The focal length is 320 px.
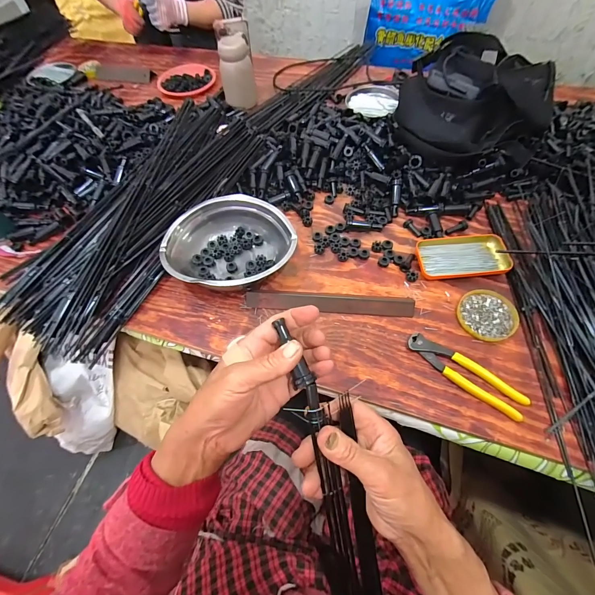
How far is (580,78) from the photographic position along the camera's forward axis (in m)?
1.42

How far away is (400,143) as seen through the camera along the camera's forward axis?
67.2 centimetres

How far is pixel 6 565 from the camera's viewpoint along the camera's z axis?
3.399 ft

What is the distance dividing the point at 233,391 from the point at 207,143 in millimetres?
578

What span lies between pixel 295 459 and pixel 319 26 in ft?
6.71

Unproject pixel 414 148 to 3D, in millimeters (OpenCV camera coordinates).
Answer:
(244, -310, 657)

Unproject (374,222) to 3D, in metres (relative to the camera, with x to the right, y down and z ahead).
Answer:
(0.144, -0.141, 0.593)

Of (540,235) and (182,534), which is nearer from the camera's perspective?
(182,534)

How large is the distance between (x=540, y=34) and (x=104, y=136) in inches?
71.83

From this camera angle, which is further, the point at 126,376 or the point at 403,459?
the point at 126,376

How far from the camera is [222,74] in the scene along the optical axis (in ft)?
2.54

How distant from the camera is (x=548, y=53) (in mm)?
1414

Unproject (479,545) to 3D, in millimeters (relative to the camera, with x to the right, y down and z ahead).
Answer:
(447, 609, 774)

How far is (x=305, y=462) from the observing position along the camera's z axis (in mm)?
272

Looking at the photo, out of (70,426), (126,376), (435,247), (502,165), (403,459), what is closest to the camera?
(403,459)

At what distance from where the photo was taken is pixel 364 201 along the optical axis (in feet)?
2.04

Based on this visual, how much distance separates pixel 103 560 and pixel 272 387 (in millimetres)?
195

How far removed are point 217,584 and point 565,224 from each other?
754 mm

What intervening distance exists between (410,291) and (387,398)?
0.18 m

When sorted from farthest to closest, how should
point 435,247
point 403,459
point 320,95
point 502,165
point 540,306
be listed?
point 320,95 > point 502,165 > point 435,247 > point 540,306 > point 403,459

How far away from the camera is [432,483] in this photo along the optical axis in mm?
482

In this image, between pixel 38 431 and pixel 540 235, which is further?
pixel 38 431

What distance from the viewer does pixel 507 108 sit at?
57.7 cm
